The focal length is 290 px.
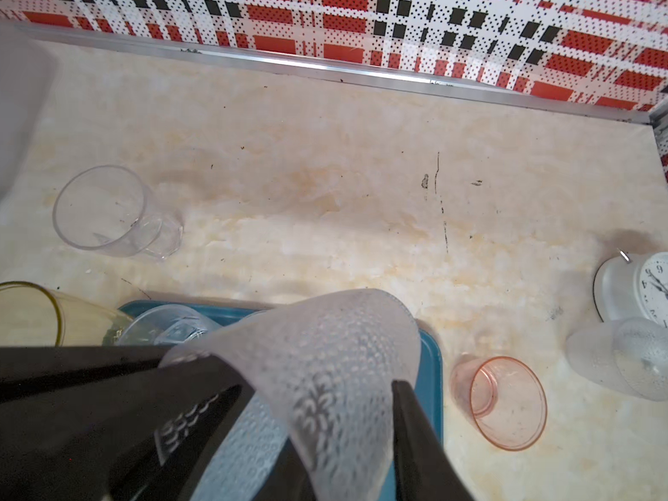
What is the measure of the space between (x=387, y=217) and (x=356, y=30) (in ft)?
0.95

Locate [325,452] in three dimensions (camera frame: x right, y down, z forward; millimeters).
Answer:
(-2, 47, 73)

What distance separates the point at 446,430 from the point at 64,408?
34.9cm

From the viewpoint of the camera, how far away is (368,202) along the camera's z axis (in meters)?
0.39

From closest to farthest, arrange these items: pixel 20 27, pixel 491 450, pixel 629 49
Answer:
pixel 491 450 < pixel 629 49 < pixel 20 27

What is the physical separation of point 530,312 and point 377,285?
0.20 metres

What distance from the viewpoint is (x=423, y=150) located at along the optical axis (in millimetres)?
416

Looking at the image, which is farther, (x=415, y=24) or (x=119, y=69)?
(x=119, y=69)

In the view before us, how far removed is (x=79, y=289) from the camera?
367mm

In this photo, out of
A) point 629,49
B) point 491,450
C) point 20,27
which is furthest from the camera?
point 20,27

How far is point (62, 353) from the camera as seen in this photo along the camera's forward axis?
0.08 meters

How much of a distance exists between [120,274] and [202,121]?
22.1 centimetres

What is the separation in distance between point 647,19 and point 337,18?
1.408 ft

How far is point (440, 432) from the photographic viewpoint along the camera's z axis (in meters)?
0.31

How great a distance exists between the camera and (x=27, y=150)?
1.374 feet

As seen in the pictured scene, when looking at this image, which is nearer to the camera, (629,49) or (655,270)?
(655,270)

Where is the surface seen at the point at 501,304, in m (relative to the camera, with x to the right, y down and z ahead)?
(0.217, 0.064, 0.352)

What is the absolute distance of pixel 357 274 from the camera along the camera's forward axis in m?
0.37

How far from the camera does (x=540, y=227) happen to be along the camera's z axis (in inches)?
14.97

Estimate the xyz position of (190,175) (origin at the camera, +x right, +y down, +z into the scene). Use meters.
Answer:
(-0.193, -0.097, 0.407)

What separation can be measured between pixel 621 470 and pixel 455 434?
0.626 feet

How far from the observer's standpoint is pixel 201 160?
41.3cm

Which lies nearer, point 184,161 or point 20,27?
point 184,161
